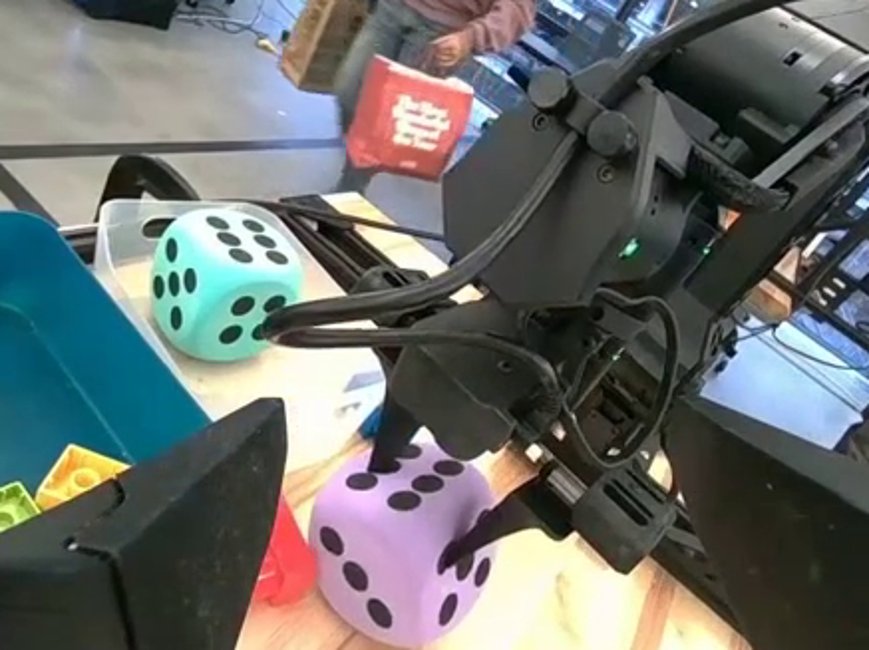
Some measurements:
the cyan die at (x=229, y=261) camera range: 417 mm
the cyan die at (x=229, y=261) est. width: 102 mm
